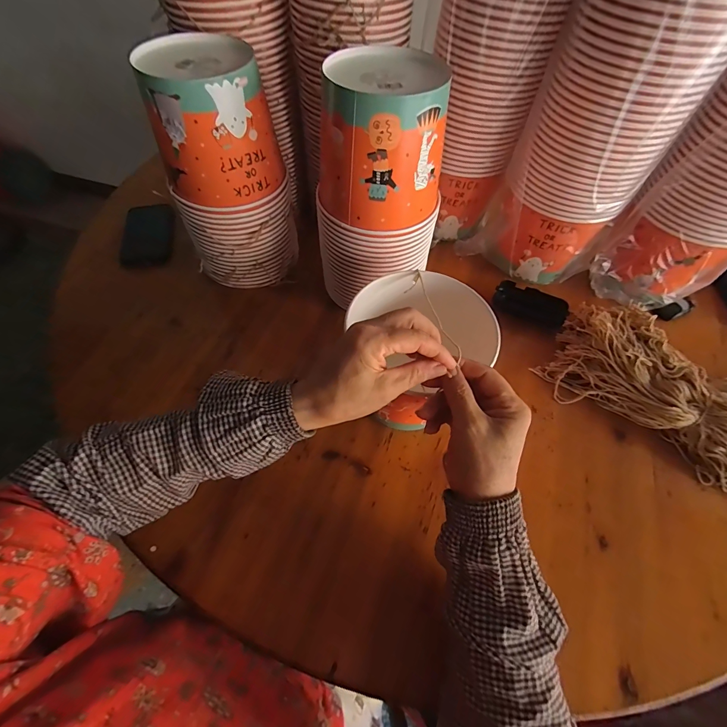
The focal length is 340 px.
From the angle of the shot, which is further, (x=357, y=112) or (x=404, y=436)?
(x=404, y=436)

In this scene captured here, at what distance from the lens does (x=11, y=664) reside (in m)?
0.197

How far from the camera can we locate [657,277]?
515 mm

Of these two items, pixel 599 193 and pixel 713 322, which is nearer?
pixel 599 193

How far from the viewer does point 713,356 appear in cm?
51.4

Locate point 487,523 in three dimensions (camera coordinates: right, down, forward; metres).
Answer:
(0.091, 0.118, 0.251)

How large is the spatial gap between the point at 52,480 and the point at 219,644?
0.683ft

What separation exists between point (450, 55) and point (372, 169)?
220 millimetres

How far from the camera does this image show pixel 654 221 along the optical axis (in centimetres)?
47.2

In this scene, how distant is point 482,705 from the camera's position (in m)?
0.251

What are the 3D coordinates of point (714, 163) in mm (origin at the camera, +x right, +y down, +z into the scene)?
(408, -232, 397)

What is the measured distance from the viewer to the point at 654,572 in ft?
1.190

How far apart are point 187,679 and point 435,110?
1.752ft

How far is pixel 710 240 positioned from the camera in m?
0.445

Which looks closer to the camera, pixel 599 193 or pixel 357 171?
pixel 357 171

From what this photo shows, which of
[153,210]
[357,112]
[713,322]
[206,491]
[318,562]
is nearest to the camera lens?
[357,112]

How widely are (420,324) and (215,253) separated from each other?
0.378 metres

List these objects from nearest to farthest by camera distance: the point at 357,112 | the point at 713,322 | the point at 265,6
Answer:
the point at 357,112 < the point at 265,6 < the point at 713,322

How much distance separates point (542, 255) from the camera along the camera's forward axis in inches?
21.18

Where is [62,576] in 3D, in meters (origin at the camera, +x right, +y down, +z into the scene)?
(-0.210, 0.149, 0.238)

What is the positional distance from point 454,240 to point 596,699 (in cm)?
62.5

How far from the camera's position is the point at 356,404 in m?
0.260

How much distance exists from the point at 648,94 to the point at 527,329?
29.9 centimetres
